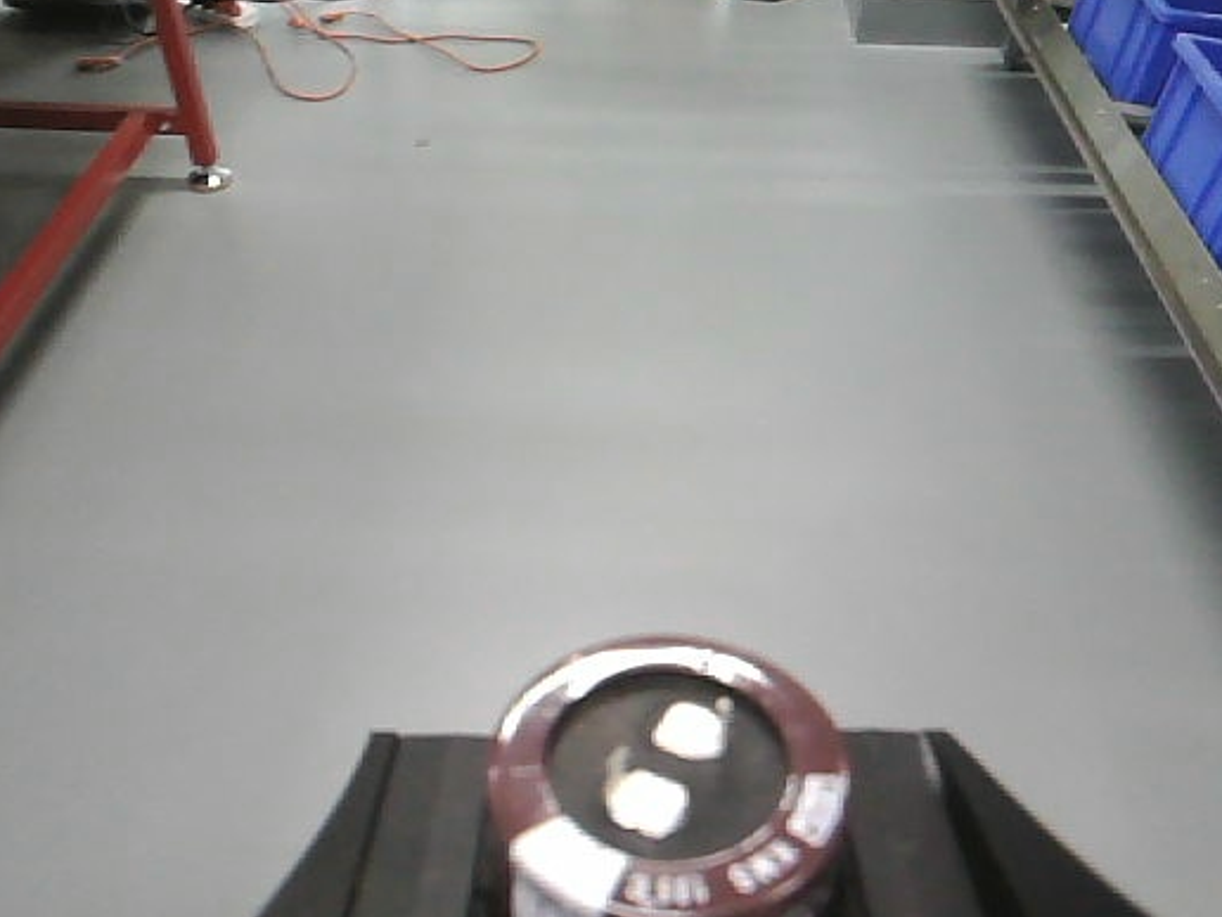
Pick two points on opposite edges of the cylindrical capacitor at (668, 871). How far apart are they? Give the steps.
True span ≈ 2.6 cm
Edge pixels: (505, 871), (830, 871)
Span in the image = 830 - 505 = 325 px
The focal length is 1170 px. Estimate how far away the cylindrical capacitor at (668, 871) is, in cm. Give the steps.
Depth = focal length · true span / span in the image = 1170 · 2.6 / 325 = 9.4 cm
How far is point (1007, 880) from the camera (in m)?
0.091
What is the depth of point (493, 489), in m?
1.662
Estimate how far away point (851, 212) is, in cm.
235.4
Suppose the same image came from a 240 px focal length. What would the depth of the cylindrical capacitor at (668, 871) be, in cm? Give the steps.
Depth = focal length · true span / span in the image = 240 · 2.6 / 325 = 1.9 cm
